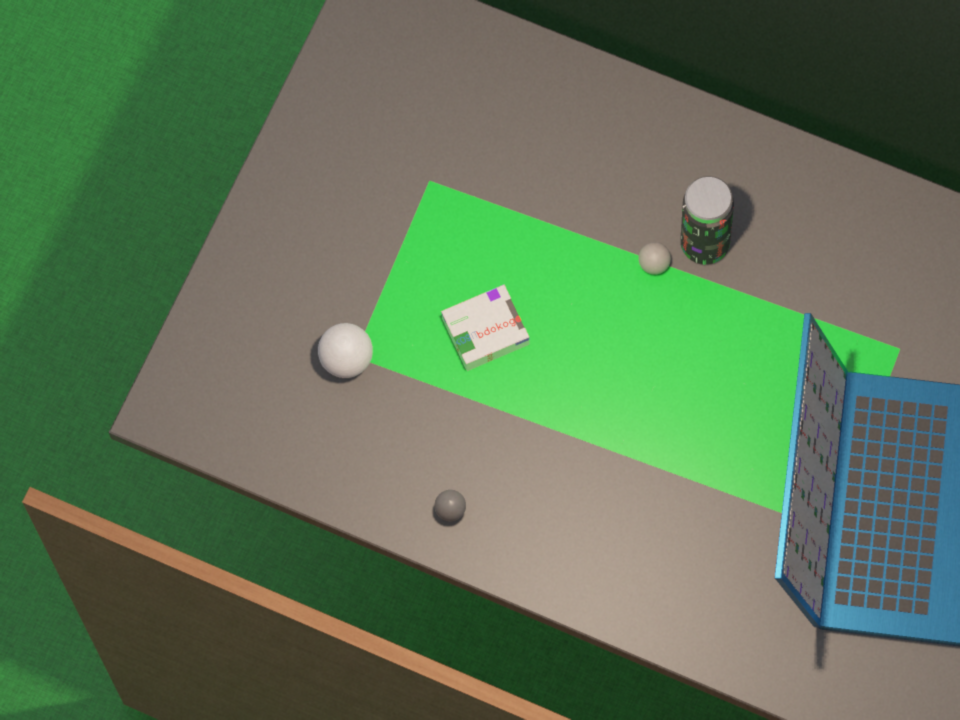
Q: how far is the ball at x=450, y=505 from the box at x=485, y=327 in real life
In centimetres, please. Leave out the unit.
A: 23
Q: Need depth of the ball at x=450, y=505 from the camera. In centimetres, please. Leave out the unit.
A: 445
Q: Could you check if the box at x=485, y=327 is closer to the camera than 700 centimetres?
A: yes
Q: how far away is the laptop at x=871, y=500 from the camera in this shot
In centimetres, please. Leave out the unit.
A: 446
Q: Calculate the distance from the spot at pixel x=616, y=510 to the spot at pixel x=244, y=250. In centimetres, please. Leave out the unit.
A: 57
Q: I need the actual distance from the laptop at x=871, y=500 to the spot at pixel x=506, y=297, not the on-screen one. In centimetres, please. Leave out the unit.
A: 51
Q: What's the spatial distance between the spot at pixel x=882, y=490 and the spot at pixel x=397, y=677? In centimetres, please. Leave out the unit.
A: 64
